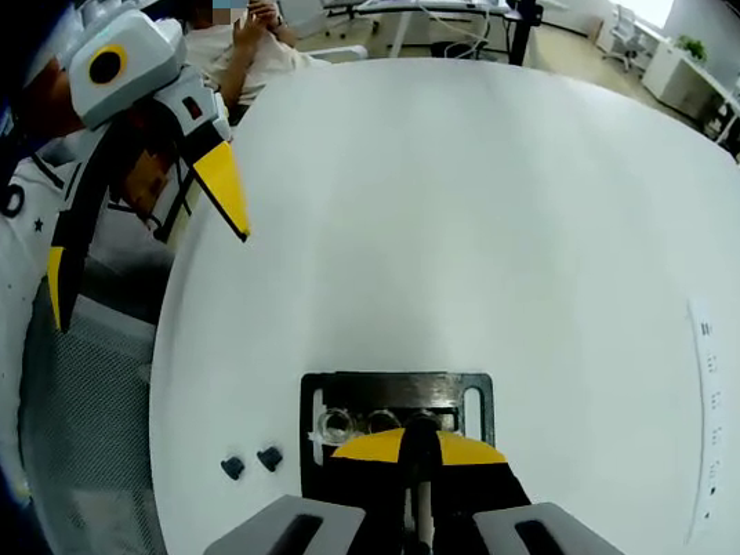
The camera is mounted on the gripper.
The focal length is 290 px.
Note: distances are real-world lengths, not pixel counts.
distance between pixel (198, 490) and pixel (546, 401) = 31.1 cm
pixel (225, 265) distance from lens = 26.8 cm
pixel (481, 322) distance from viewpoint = 21.1 cm
